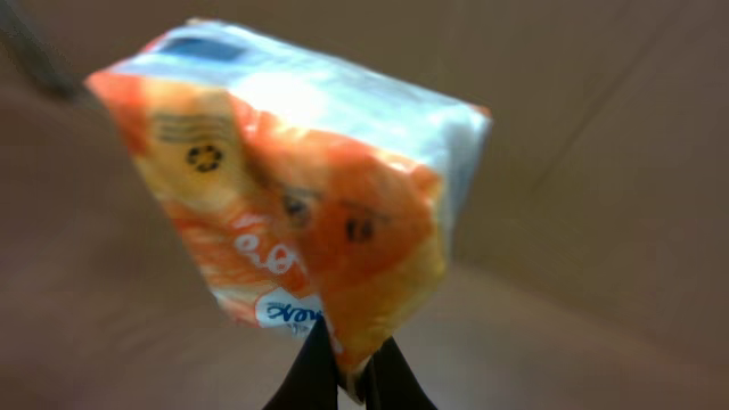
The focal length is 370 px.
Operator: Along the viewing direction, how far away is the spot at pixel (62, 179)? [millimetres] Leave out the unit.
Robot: 562
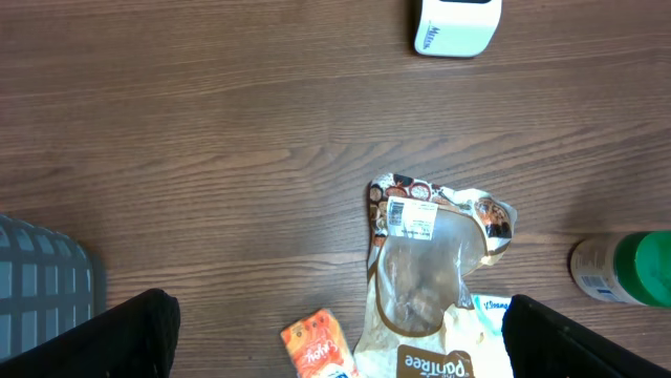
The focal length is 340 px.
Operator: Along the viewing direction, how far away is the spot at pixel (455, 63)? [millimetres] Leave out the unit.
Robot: 431
